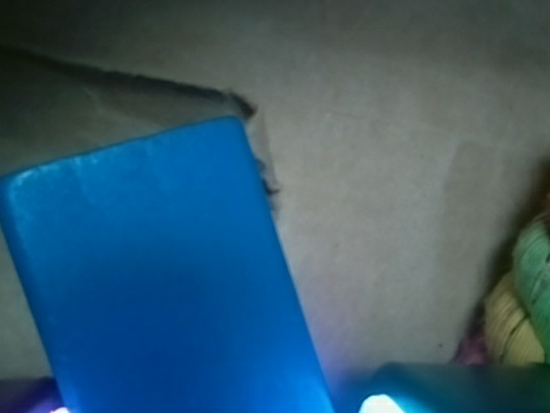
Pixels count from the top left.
Distance of the surface at (337,290) from the lens? Measure in centimetres. Tell me briefly.

Estimated at 6.3 cm.

How far away from the viewer does the surface at (9,310) sit? Measure in centimetres. Tell me briefly.

Around 5.8 cm.

Find the depth of the surface at (317,71). Measure in centimetres. Tell me briefly.

Close to 6.9 cm.

Please report the distance between the lens and the surface at (428,122). Measure in centimetres. Tell me briefly.

That's 7.0 cm.

